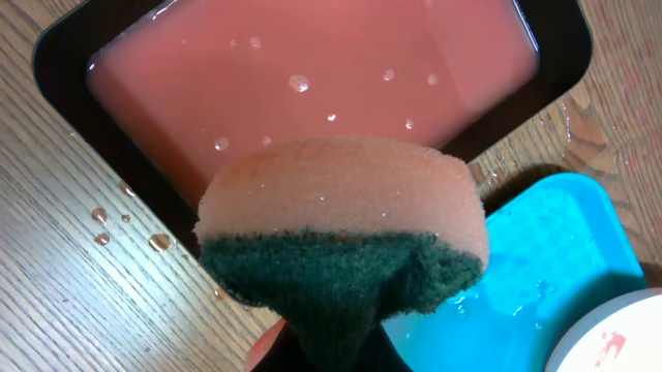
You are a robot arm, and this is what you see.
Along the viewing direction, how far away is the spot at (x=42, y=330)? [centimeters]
That's 22.8 cm.
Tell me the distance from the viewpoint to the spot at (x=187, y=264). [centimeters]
Looks like 23.4 cm.
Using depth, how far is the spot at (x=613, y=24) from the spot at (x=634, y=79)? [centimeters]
About 4.7 cm apart.
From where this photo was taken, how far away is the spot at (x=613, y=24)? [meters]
The depth is 0.247 m.
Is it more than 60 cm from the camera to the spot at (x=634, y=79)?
no
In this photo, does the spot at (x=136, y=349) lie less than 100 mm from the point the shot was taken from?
no
